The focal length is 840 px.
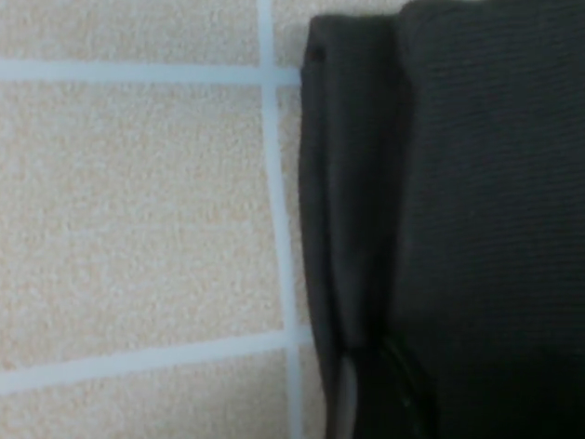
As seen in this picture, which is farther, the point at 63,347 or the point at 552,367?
the point at 552,367

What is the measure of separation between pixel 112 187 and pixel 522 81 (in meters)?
0.06

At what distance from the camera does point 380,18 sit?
127 mm

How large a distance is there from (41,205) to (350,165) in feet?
0.15

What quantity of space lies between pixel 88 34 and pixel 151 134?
1.6 centimetres

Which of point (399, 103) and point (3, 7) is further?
point (399, 103)

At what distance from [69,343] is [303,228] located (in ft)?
0.12

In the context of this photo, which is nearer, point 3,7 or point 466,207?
point 3,7

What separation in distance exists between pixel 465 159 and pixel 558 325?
2.8 centimetres

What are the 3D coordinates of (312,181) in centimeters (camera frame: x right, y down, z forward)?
(0.3, -0.6, 12.4)

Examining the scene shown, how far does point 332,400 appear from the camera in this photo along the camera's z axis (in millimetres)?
122

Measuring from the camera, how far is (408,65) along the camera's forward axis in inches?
4.90

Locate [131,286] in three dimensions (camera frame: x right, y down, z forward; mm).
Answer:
(-22, 9, 112)

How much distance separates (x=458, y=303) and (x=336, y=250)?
0.02 meters

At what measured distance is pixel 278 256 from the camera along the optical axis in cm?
12.2

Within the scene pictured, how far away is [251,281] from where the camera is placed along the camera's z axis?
12.0 cm

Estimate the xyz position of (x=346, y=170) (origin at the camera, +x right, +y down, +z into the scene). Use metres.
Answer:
(0.008, -0.007, 0.123)

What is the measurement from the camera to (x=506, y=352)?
12.7 cm

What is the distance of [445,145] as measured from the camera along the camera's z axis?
12.6 cm

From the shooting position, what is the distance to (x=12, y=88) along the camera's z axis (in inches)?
4.12

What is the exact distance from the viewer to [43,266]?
106mm
